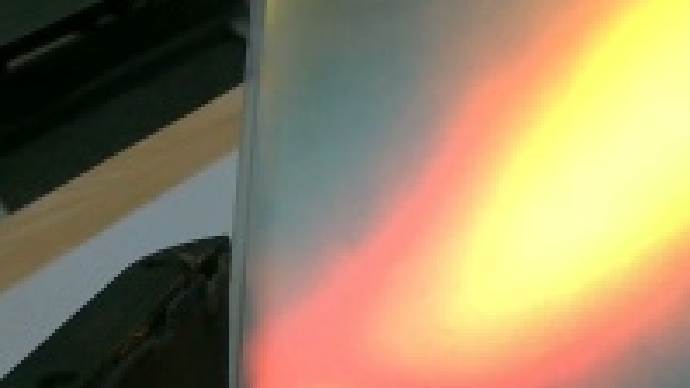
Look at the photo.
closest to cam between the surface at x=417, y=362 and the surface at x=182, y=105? The surface at x=417, y=362
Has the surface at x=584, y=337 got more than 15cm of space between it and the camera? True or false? False
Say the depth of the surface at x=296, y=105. 9.7cm
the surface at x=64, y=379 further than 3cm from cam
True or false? True
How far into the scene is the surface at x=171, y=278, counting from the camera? 8.6cm
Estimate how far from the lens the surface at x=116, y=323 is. 7.8cm
